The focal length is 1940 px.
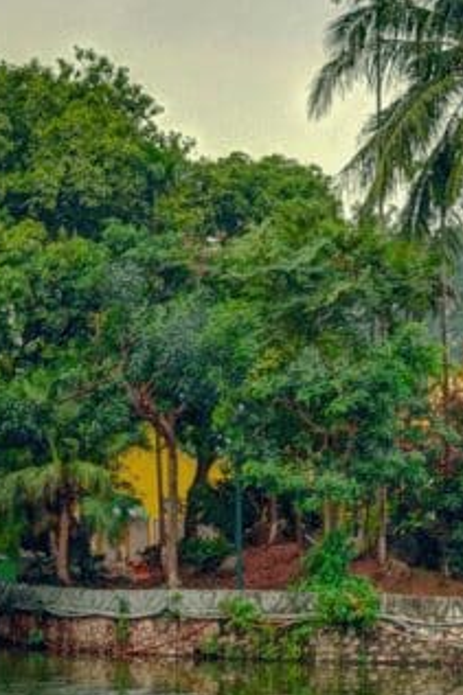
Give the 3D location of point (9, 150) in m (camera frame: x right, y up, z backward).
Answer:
(-4.98, 4.44, -43.65)

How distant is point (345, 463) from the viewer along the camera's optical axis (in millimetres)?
37149

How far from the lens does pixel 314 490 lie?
119 feet

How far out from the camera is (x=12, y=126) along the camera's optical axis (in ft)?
144

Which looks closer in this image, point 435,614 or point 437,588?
point 435,614

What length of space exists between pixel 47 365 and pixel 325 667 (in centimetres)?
984

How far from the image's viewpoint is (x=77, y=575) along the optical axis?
4451 cm

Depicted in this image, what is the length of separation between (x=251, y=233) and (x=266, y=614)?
9.24 metres

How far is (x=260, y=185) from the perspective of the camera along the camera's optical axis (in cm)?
4780

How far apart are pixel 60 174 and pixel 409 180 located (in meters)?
11.9

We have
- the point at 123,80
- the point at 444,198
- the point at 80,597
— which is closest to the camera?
the point at 444,198

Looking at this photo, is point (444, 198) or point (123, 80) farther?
point (123, 80)

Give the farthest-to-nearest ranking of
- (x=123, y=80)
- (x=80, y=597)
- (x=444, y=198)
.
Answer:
(x=123, y=80), (x=80, y=597), (x=444, y=198)

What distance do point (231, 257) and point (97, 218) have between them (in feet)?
19.2

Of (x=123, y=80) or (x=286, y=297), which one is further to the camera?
(x=123, y=80)

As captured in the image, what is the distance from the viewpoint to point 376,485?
125 feet

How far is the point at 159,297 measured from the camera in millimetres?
40314

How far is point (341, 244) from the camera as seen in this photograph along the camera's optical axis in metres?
37.9

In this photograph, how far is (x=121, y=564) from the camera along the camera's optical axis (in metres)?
48.5

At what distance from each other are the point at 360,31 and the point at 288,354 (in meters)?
6.46

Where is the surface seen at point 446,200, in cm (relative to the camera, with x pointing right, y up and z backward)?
(369, 252, -3302)

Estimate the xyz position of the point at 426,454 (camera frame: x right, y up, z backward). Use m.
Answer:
(4.13, -2.28, -40.97)

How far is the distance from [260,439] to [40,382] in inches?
188
